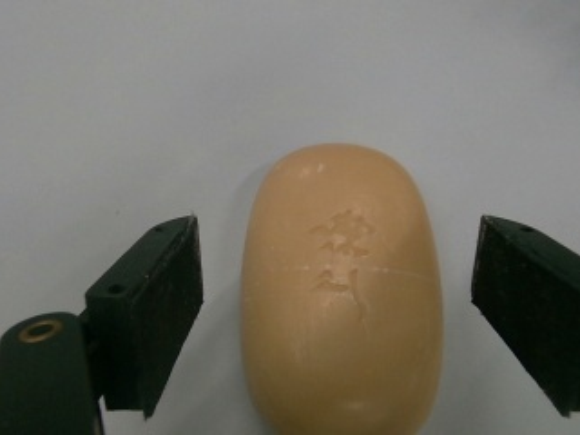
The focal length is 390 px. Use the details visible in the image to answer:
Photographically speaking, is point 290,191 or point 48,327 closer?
point 48,327

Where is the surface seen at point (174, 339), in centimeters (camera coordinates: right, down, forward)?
(-2.4, 2.5, 8.1)

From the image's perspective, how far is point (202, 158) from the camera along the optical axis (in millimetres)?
152

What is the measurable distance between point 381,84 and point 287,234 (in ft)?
0.30

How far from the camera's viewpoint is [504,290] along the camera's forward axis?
3.36 inches

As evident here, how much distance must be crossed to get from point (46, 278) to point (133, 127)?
0.07 metres

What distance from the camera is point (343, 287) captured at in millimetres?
105

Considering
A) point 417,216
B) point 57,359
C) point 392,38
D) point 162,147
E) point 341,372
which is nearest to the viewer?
point 57,359

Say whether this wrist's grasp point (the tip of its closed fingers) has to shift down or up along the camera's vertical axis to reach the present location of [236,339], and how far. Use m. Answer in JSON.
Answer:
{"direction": "down", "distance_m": 0.031}

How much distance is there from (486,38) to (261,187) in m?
0.13

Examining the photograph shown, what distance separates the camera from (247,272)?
11.6 centimetres

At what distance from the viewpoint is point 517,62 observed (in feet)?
0.56

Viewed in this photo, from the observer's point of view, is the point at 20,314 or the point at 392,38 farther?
the point at 392,38

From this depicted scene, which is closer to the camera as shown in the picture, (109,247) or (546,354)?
(546,354)

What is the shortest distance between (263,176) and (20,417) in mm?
111

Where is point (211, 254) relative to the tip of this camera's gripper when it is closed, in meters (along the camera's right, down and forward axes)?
(-0.038, 0.005, 0.023)

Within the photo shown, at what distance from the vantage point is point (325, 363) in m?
0.10

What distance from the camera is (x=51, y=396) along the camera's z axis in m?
0.05

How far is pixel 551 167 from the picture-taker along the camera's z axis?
5.87 inches

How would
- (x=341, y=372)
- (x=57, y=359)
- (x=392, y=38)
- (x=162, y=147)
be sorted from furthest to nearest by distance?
(x=392, y=38), (x=162, y=147), (x=341, y=372), (x=57, y=359)

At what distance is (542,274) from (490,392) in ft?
0.20

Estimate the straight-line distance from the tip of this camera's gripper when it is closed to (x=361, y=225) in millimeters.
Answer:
11

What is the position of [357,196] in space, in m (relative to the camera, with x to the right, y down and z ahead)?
(0.020, -0.006, 0.118)

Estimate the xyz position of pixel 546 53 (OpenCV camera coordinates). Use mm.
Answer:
(115, -74, 174)

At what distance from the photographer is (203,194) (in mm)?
146

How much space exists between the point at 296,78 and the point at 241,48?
0.100 ft

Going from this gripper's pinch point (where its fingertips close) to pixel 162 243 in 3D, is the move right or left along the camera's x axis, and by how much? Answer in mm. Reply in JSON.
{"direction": "left", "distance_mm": 38}
